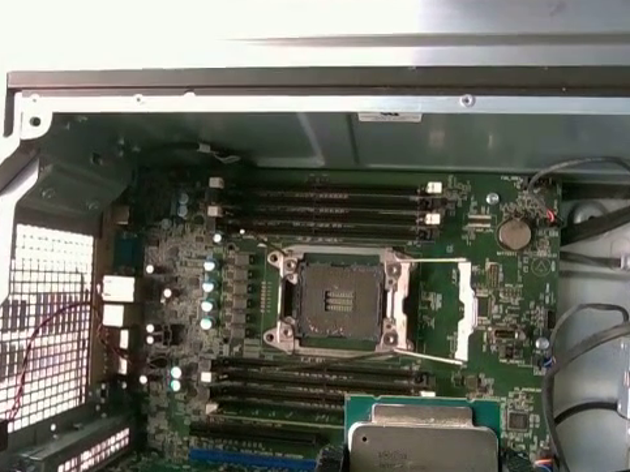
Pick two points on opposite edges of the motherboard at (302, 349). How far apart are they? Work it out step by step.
True size ≈ 28.0 cm
Endpoints: (137, 345), (545, 357)
Apparent size = sqrt((545 - 137)^2 + (357 - 345)^2) = 408 px
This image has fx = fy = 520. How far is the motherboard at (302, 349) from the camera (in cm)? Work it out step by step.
Depth = focal length * true size / apparent size = 520 * 28.0 / 408 = 35.7 cm
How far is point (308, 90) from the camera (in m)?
0.213
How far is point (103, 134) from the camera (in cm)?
28.7
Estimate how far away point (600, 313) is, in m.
0.344
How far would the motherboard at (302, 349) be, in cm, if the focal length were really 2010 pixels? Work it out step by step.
Depth = focal length * true size / apparent size = 2010 * 28.0 / 408 = 137.9 cm
